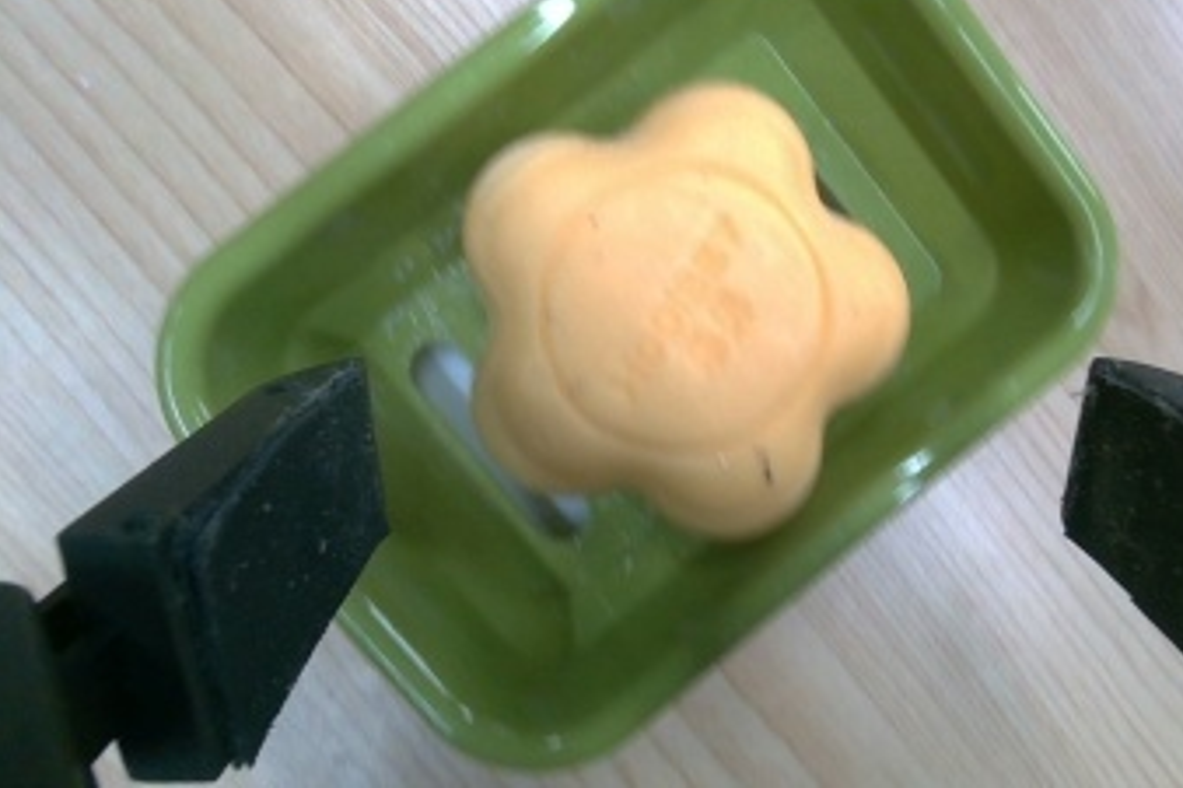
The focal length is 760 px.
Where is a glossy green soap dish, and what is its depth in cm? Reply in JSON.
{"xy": [540, 632], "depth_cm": 12.5}
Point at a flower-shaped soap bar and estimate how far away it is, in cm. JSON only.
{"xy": [701, 302], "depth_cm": 9.5}
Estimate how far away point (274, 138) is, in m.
0.14
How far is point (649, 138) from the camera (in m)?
0.10
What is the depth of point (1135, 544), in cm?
8.4
